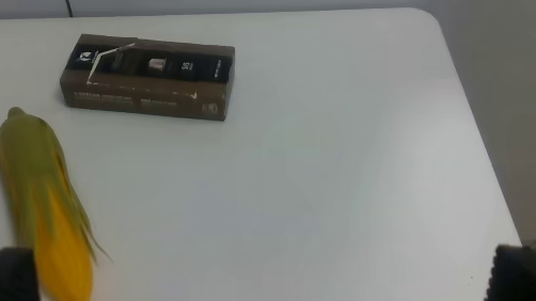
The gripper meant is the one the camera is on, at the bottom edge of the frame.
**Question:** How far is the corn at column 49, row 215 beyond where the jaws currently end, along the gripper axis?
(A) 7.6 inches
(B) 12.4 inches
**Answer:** (B)

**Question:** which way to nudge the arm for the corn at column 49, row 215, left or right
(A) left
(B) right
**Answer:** (A)

